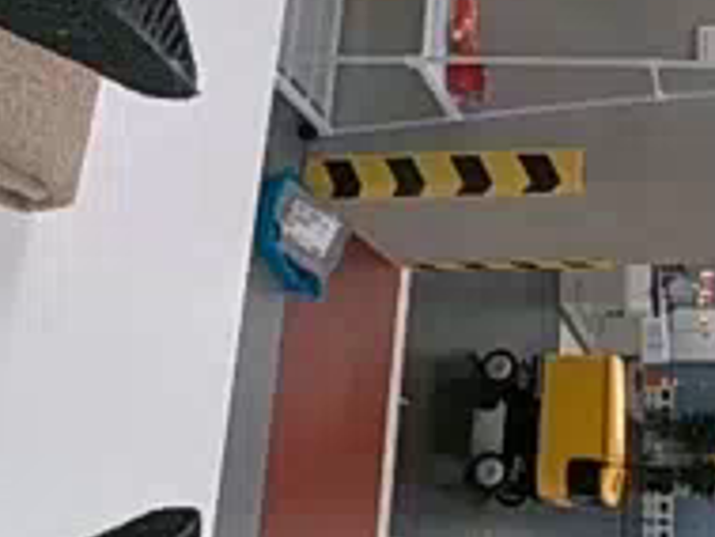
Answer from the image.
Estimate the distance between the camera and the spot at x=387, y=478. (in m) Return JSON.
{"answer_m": 3.05}
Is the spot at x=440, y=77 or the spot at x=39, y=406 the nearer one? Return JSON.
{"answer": "spot at x=39, y=406"}
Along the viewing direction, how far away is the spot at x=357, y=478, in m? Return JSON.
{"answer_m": 2.81}
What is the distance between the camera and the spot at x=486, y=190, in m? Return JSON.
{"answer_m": 2.25}
